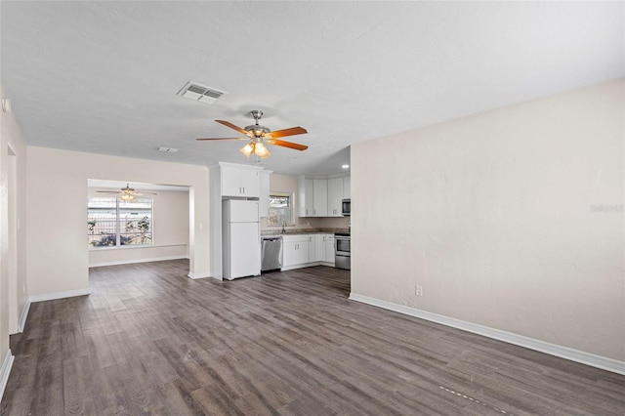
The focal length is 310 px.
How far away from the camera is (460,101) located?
3.09 m

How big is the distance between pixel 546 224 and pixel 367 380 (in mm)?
2249

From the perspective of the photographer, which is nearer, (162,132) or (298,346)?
(298,346)

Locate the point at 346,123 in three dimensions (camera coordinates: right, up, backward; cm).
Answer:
(42, 104, -379)

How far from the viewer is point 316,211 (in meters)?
8.34

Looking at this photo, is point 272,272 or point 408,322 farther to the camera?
point 272,272

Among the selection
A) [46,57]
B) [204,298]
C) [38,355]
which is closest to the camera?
[46,57]

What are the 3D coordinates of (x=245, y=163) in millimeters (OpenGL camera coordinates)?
(-1421, 944, -6516)

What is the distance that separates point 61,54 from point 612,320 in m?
4.78

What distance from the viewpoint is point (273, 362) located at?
2.78 meters

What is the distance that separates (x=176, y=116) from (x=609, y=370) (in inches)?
188

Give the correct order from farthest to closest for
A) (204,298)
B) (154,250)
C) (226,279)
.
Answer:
1. (154,250)
2. (226,279)
3. (204,298)

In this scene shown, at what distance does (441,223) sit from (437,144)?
979 mm

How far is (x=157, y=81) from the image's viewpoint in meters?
2.57

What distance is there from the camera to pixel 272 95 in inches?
114

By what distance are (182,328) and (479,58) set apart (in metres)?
4.00

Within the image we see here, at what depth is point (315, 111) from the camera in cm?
336

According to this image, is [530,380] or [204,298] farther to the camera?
[204,298]

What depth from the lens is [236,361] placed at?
2799 millimetres

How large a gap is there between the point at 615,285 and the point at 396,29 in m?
2.79

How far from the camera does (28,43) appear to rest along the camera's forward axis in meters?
2.00

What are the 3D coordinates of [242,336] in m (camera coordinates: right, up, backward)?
(-0.77, -1.42, -3.38)

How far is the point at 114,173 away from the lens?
5.57 meters
